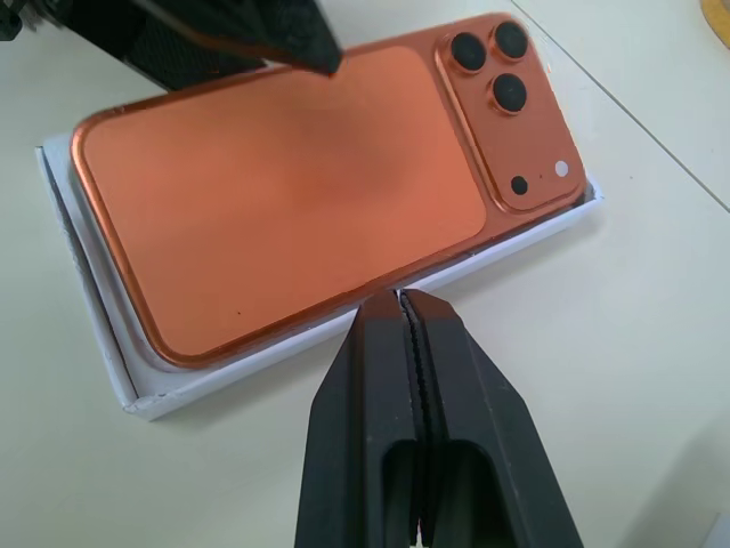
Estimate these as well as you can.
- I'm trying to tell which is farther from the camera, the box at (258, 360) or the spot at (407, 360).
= box at (258, 360)
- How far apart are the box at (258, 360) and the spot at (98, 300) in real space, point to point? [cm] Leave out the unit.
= 5.1
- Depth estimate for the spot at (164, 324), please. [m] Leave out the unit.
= 0.119
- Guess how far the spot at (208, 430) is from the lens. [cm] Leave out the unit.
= 15.3
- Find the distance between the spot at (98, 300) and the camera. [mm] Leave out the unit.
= 134
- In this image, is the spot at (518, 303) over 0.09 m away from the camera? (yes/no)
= yes
